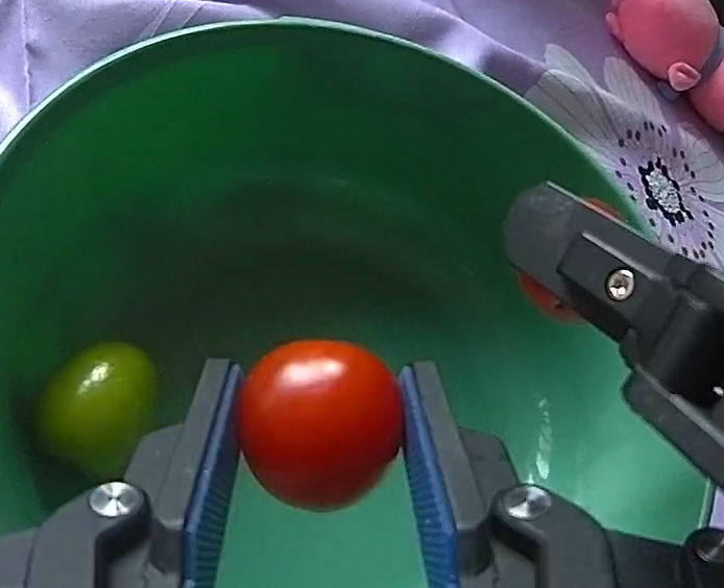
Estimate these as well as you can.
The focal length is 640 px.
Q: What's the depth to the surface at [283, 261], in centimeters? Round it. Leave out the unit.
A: 23
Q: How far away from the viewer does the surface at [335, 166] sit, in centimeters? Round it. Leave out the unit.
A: 23
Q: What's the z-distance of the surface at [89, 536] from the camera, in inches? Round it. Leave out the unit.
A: 3
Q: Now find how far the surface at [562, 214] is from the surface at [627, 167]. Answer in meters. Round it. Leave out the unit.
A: 0.29
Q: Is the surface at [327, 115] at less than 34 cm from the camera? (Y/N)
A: Y
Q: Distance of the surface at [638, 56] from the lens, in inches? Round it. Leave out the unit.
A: 18
